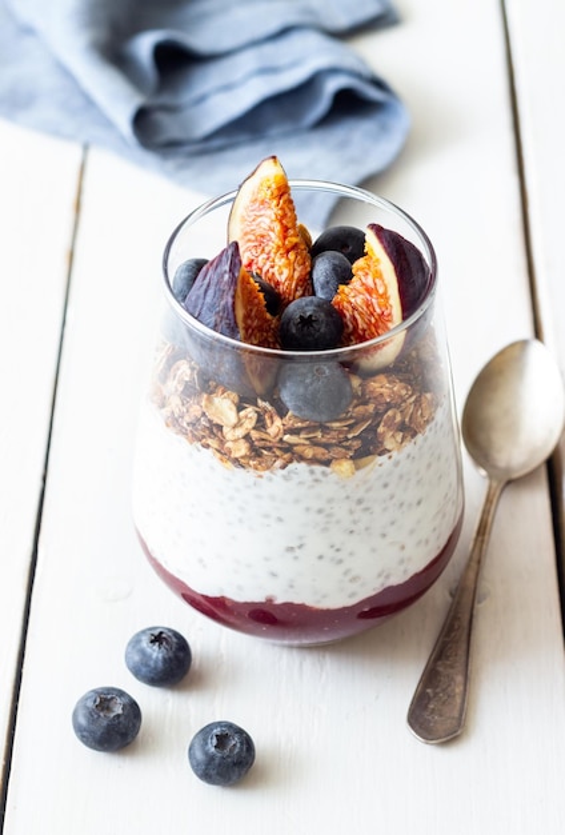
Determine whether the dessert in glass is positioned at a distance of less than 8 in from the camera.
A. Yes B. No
B.
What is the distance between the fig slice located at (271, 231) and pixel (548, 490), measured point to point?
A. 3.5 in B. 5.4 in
B.
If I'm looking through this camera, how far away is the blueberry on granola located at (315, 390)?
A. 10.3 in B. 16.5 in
B.
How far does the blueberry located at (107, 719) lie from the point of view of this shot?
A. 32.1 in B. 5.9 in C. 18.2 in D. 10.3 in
C.
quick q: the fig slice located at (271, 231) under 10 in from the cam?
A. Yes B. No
B.
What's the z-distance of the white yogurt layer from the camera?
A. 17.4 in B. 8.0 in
A.
